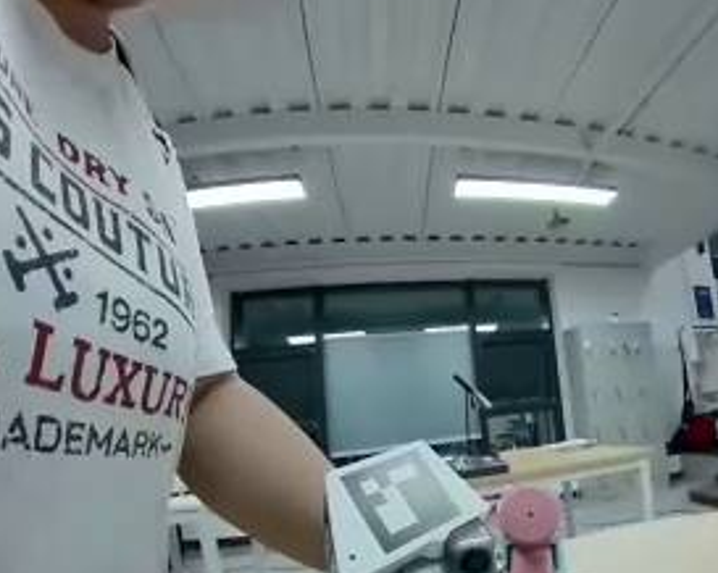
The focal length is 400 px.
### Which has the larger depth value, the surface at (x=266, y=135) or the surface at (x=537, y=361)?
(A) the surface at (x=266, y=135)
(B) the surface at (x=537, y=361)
B

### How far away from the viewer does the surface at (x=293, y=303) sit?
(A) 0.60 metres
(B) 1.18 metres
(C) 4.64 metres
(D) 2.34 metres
C

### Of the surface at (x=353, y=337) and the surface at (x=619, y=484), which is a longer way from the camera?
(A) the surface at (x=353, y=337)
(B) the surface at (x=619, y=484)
A

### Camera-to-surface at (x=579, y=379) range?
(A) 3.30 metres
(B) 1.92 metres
A

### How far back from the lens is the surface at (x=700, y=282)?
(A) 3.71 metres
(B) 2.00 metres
A

